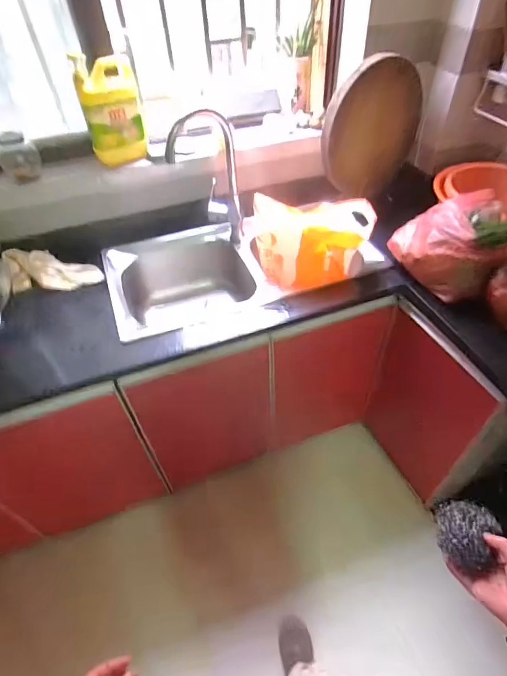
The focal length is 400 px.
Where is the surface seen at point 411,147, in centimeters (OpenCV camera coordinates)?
(50.7, -60.9, 129.2)

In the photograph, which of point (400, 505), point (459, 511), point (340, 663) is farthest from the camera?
point (400, 505)

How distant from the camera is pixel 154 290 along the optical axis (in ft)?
4.283

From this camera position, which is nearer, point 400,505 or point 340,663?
point 340,663

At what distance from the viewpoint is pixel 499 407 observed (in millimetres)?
899

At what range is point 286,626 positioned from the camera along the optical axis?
1146mm

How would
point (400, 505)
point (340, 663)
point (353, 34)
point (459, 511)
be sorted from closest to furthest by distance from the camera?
point (459, 511), point (340, 663), point (353, 34), point (400, 505)

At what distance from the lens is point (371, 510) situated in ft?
4.642

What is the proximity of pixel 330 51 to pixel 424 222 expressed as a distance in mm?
726

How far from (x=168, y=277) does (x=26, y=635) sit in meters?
1.122

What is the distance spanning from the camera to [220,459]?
1307 mm

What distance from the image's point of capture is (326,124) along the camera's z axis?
1132 millimetres

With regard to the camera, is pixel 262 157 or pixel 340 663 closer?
pixel 340 663

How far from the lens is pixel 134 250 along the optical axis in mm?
1246

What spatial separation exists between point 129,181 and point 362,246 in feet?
2.494

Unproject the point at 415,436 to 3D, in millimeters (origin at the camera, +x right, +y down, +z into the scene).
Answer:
(547, 335, 1301)

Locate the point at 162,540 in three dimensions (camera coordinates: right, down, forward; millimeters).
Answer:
(-291, 654, 1257)

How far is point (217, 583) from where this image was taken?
121.5cm

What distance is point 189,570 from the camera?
4.021 feet

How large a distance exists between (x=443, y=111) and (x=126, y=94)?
91.4 cm

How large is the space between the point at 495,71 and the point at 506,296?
2.305ft

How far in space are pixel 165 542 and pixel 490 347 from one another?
1.117 m

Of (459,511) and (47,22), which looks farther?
(47,22)
